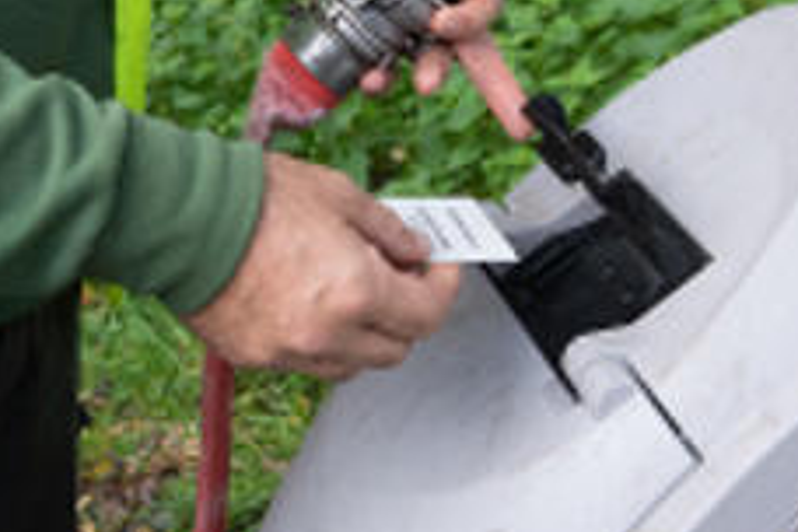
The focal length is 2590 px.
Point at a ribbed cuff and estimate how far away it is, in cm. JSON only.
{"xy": [180, 215], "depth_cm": 141.6}
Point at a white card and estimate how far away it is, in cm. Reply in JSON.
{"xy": [453, 229], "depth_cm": 158.3}
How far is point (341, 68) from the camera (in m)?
1.695
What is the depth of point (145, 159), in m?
1.416
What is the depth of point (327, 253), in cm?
144.2
